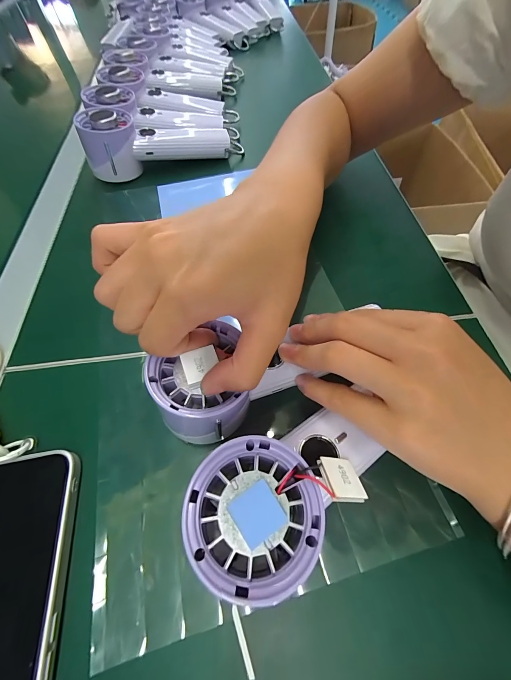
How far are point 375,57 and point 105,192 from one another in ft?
1.043

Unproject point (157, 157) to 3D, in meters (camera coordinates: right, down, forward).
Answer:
(-0.122, -0.233, 0.355)

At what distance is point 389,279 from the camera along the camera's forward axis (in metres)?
0.271

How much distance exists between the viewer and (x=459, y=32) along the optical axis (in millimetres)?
169

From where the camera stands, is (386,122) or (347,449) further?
(386,122)

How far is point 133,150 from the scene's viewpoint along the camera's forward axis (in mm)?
339

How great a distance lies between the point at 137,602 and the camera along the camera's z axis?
0.587 feet

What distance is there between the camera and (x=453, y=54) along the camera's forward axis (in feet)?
0.584

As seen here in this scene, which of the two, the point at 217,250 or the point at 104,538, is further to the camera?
the point at 104,538

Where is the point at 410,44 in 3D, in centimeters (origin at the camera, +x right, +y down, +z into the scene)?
(12.3, -23.6, 21.4)

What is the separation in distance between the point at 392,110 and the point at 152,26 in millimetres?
531

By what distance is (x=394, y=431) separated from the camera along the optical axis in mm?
145

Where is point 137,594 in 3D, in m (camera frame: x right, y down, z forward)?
(-0.066, 0.143, 0.181)

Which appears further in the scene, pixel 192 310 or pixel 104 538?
pixel 104 538

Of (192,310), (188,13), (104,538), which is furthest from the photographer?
(188,13)

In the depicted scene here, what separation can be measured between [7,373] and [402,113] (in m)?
0.407

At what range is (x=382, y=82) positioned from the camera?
0.240 meters

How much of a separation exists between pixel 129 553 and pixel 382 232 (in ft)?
1.127

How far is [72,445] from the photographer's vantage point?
22.2 centimetres

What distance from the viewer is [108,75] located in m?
0.379

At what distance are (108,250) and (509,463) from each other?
0.230 m

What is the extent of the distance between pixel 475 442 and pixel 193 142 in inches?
16.02

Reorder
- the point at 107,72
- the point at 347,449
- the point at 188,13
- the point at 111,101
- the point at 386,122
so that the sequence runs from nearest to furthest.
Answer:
the point at 347,449
the point at 386,122
the point at 111,101
the point at 107,72
the point at 188,13
